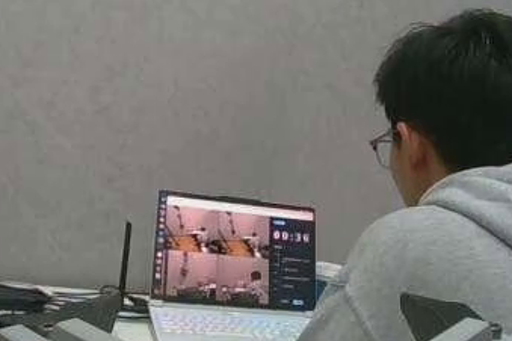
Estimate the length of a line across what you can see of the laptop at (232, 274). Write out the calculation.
Real size ≈ 33.5 cm
Opposite edges: (153, 271), (314, 279)
Size in pixels = sqrt((314 - 153)^2 + (279 - 271)^2) = 161 px
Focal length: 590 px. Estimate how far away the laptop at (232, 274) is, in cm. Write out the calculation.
Distance from the camera = focal length * real size / size in pixels = 590 * 33.5 / 161 = 122.8 cm
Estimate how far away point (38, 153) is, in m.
1.307
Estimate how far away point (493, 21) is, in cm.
58.8
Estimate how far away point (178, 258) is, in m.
1.165
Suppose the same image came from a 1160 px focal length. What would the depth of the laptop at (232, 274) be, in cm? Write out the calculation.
Distance from the camera = focal length * real size / size in pixels = 1160 * 33.5 / 161 = 241.4 cm
